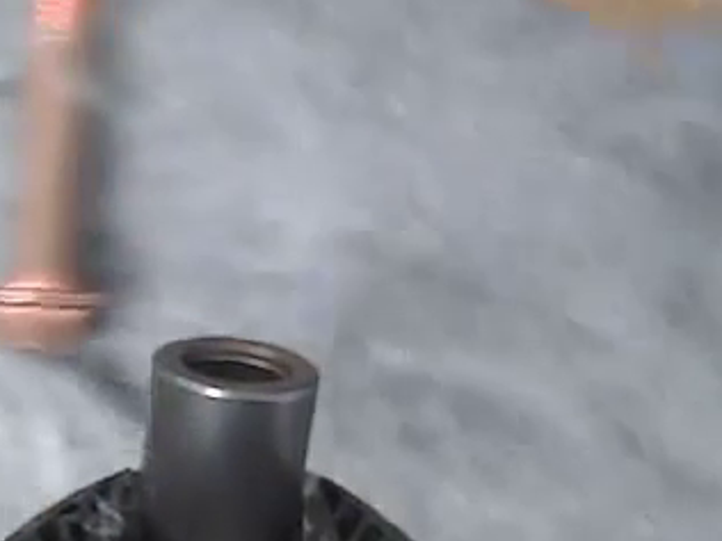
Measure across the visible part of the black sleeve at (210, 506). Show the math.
Actual span ≈ 1.8 cm
Edges: (144, 501), (302, 513)
Span in the image = sqrt((302 - 144)^2 + (513 - 501)^2) = 158 px
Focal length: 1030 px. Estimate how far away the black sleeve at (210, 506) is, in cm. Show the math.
Distance from the camera = focal length * actual span / span in the image = 1030 * 1.8 / 158 = 11.7 cm
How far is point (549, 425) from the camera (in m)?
0.171
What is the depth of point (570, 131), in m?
0.165
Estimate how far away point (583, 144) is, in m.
0.165
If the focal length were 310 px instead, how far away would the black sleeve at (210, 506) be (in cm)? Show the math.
Distance from the camera = focal length * actual span / span in the image = 310 * 1.8 / 158 = 3.5 cm
